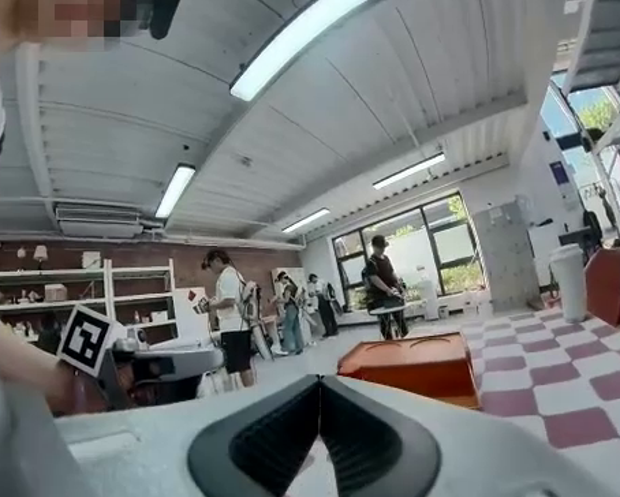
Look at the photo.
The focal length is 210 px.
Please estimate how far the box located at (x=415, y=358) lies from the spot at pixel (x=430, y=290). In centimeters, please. About 422.1 cm.
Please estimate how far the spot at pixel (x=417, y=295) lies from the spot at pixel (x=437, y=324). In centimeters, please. About 130.5 cm.
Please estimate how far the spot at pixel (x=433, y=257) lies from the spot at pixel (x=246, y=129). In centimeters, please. About 443.8 cm.
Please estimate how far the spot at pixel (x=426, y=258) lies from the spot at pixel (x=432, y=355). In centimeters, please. About 484.9 cm.
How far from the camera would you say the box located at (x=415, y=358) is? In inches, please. Roughly 12.0 in.
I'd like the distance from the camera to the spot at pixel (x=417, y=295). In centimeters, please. 450.5 cm.
